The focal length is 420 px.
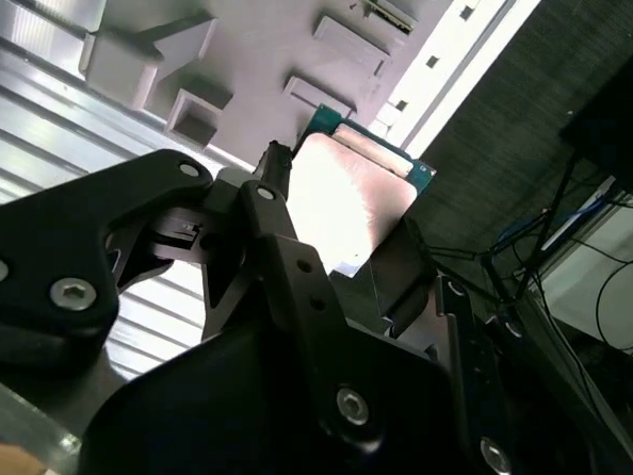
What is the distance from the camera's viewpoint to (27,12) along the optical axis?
30.9cm

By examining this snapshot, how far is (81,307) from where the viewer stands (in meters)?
0.063

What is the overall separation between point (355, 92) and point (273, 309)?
28.1 centimetres

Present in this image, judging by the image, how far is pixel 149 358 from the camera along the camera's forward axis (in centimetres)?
51.3

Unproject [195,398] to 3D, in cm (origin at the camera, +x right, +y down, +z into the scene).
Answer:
(-1.8, 2.4, 6.3)

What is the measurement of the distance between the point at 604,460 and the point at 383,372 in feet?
0.156

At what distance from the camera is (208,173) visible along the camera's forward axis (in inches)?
4.30

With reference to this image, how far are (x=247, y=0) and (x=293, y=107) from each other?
0.083 m

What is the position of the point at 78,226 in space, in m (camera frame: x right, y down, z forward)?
(-0.043, -0.002, 0.076)

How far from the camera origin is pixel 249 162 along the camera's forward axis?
1.201 ft

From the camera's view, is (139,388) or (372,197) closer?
(139,388)

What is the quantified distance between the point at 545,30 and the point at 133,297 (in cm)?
114.3

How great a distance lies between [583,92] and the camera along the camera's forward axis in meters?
1.136

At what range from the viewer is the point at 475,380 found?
85 mm

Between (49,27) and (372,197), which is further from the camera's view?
(49,27)

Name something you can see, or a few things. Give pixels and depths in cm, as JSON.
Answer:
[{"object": "cpu", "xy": [347, 186], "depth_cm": 14.5}]

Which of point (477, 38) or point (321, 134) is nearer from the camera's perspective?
point (321, 134)

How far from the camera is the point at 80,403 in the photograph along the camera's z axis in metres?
0.061
